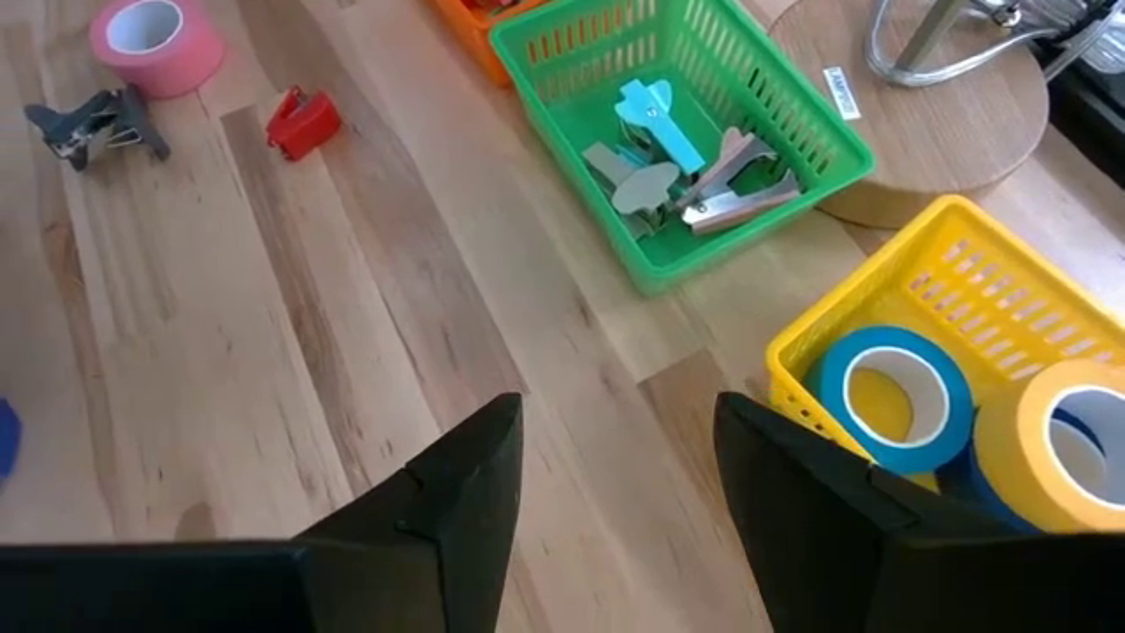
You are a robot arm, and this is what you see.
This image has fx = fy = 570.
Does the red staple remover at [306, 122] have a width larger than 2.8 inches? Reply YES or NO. NO
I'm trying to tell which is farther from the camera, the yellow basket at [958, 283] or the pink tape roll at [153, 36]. The pink tape roll
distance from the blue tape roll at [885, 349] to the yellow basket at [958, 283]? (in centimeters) ~4.6 centimeters
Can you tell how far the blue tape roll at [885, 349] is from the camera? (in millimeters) ~238 millimeters
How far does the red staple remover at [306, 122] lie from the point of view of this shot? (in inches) ~11.9 inches
